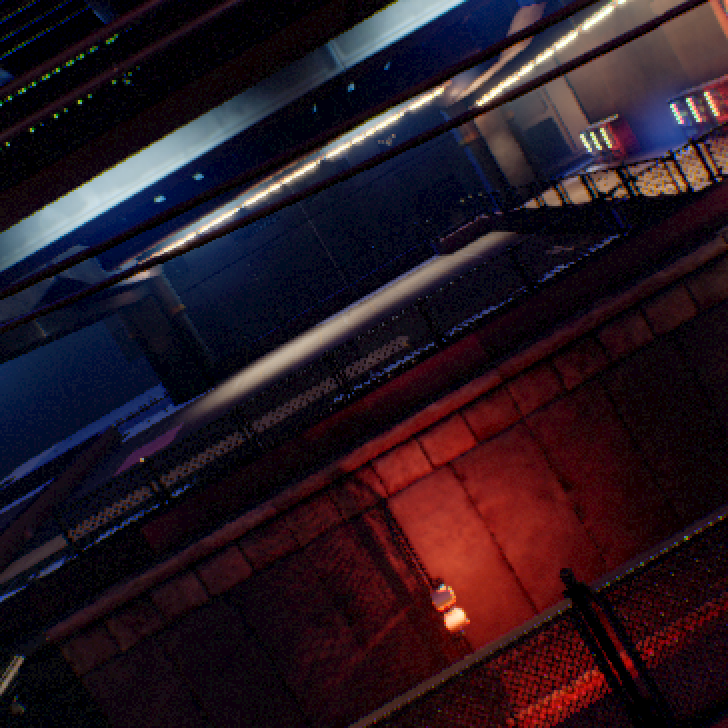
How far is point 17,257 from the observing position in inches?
559

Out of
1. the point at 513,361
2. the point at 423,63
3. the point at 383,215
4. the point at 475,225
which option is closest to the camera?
the point at 513,361

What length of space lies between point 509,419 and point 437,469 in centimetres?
206

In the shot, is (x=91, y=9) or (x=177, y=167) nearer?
(x=91, y=9)

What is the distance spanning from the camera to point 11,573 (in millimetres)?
22288

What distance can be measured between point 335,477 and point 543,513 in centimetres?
507

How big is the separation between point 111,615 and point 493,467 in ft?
31.4

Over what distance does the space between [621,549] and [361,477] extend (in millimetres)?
6529

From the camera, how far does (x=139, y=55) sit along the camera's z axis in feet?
27.3

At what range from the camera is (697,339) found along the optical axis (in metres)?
15.6

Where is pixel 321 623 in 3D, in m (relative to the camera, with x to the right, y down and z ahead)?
(-1.08, 5.98, 16.20)

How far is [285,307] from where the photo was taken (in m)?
47.1

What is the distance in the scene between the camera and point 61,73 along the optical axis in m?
8.59

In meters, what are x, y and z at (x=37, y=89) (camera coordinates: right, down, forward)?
(-4.78, -4.02, 8.61)

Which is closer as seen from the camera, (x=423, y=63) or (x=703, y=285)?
(x=703, y=285)

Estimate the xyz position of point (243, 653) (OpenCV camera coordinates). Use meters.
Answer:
(-2.92, 6.68, 16.19)

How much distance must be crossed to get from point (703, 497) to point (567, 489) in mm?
3319

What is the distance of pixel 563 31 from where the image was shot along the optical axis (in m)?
21.2

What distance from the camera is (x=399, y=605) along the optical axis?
16292 millimetres

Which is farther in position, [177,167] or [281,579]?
[281,579]

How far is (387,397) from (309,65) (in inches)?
313

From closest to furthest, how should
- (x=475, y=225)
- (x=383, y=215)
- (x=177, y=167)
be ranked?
(x=177, y=167) < (x=475, y=225) < (x=383, y=215)

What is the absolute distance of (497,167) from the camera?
35.6 metres
